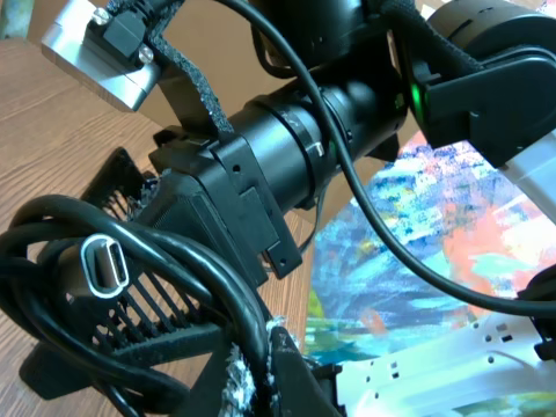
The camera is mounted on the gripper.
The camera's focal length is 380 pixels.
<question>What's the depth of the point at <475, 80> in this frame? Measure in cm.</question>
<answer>Roughly 16.5 centimetres</answer>
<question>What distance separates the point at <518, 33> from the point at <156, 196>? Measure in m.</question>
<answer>Roughly 0.165 metres</answer>
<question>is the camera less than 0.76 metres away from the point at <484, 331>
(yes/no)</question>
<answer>Yes</answer>
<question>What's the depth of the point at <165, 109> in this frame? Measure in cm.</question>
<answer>Roughly 84.1 centimetres</answer>
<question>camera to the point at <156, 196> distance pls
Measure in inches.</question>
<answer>Roughly 4.6 inches</answer>
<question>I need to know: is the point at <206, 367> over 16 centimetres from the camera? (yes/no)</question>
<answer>No</answer>
